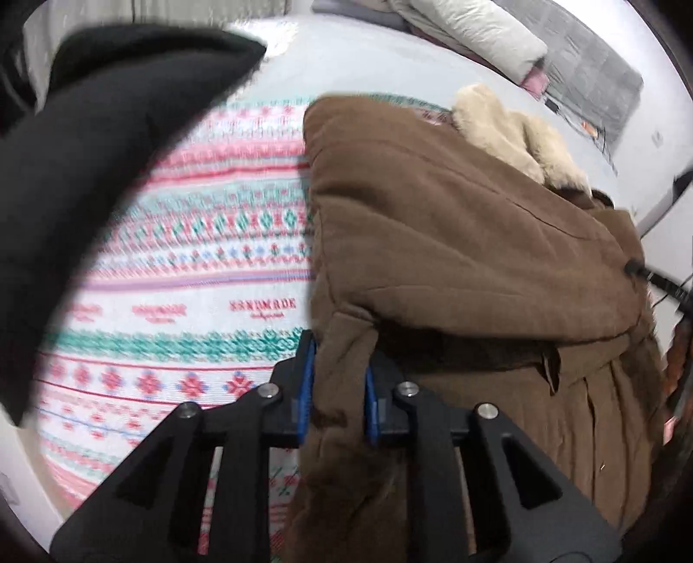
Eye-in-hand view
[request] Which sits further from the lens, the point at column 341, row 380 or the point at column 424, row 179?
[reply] The point at column 424, row 179.
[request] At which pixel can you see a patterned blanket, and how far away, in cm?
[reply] column 195, row 259, 15.8 centimeters
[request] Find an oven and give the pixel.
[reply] No oven in view, so I can't say.
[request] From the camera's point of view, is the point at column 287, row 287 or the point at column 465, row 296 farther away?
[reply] The point at column 287, row 287.
